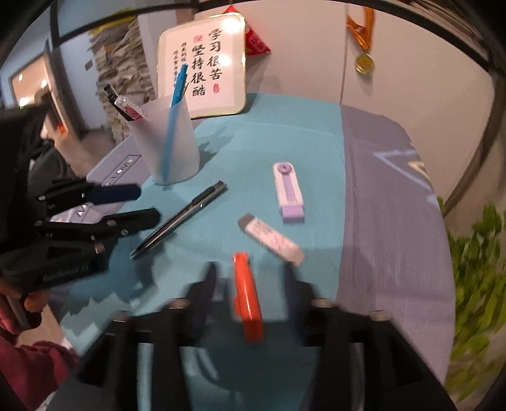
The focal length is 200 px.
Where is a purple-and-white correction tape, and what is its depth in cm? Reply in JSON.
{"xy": [288, 193], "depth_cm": 18.5}
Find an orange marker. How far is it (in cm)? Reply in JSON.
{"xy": [246, 303], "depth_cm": 11.9}
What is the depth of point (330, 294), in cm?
13.4
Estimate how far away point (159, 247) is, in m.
0.17
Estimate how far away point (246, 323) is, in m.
0.11
